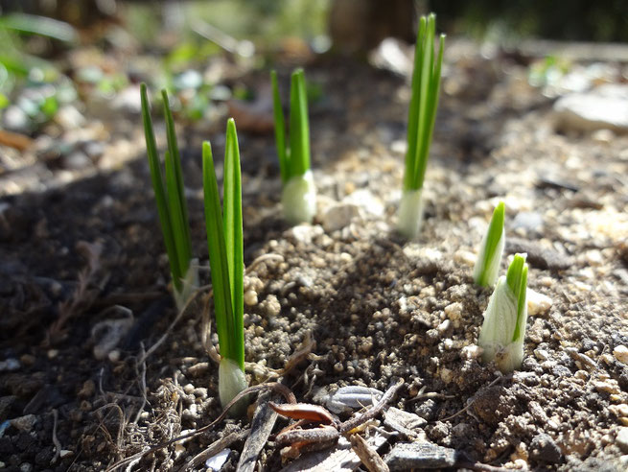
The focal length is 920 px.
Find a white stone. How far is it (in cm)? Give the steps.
Location: (339, 216)
Opposite edges: (323, 224), (359, 206)
Apparent size = sqrt((359 - 323)^2 + (224 - 206)^2) = 40 px
True size ≈ 1.3 cm
Depth = focal length * true size / apparent size = 920 * 1.3 / 40 = 29.9 cm
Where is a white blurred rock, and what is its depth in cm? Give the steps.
Location: (365, 201)
Opposite edges: (348, 195), (383, 209)
Apparent size = sqrt((383 - 348)^2 + (209 - 195)^2) = 38 px
True size ≈ 1.3 cm
Depth = focal length * true size / apparent size = 920 * 1.3 / 38 = 31.5 cm
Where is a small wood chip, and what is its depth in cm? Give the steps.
Location: (421, 457)
Opposite edges: (385, 457), (457, 456)
Apparent size = sqrt((457 - 385)^2 + (457 - 456)^2) = 72 px
True size ≈ 1.8 cm
Depth = focal length * true size / apparent size = 920 * 1.8 / 72 = 23.0 cm
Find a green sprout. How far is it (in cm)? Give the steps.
Location: (225, 265)
Opposite edges: (228, 121), (240, 412)
Apparent size = sqrt((240 - 228)^2 + (412 - 121)^2) = 291 px
True size ≈ 7.3 cm
Depth = focal length * true size / apparent size = 920 * 7.3 / 291 = 23.1 cm
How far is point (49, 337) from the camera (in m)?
0.28
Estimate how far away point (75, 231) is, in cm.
32.1
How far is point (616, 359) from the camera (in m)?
0.24
